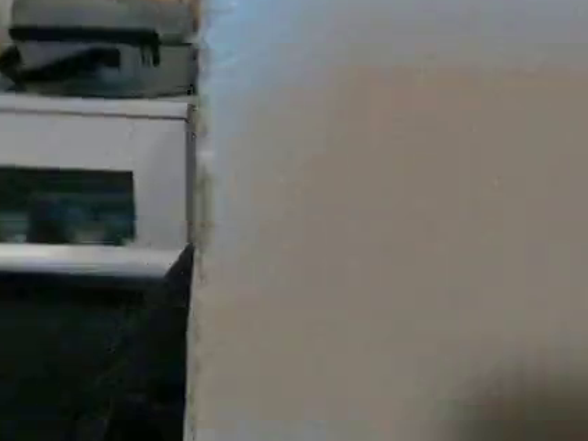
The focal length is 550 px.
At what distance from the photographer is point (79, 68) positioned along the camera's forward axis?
568 millimetres

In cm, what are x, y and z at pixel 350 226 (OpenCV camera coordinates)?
(0.5, 0.1, 5.2)

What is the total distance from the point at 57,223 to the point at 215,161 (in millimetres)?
724

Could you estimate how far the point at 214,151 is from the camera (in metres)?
0.05

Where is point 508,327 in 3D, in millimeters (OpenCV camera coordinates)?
(21, 11, 54)

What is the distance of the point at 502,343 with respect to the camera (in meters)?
0.05

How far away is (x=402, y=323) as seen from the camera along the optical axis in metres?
0.05

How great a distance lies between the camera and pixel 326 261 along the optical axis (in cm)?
5.3

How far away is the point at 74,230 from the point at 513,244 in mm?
728

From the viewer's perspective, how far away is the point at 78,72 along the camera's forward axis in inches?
22.63

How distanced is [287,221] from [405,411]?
2.3 centimetres

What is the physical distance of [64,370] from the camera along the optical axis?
44.5cm

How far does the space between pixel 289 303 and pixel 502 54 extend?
30mm

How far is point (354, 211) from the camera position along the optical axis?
5.1 cm

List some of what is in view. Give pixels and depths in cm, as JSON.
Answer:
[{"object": "tabletop", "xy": [450, 189], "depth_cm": 5.0}]
